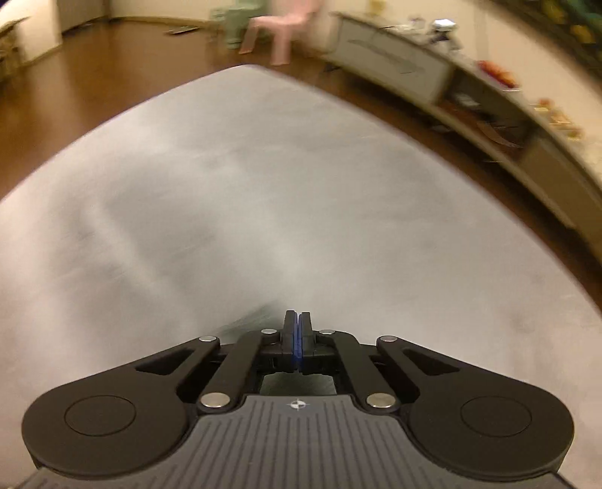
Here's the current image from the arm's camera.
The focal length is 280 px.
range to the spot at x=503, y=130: 105 cm
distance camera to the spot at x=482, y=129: 105 cm
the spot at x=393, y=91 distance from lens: 117 cm
